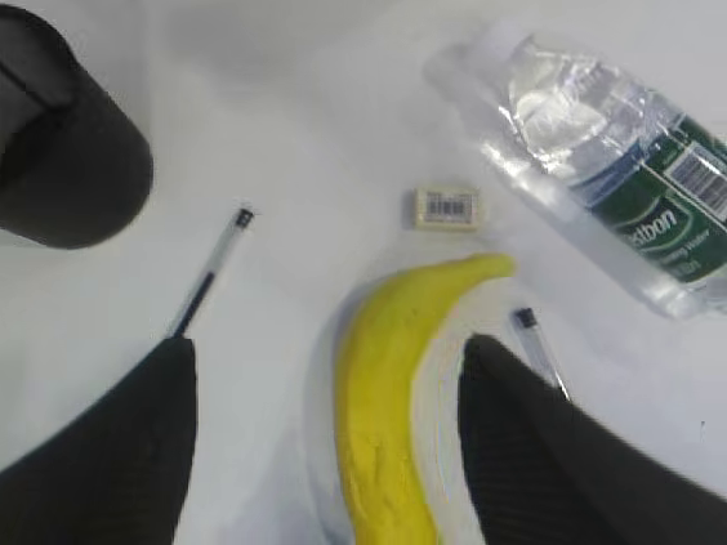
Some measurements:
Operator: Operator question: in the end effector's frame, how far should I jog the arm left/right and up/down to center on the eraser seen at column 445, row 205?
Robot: Right by 0.062 m, down by 0.037 m
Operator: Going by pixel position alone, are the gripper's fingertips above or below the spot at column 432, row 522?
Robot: Above
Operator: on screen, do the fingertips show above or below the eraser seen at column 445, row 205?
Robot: Below
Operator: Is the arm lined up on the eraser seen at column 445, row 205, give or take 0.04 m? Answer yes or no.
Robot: No
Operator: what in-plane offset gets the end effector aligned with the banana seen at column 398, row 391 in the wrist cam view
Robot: Right by 0.034 m, down by 0.098 m
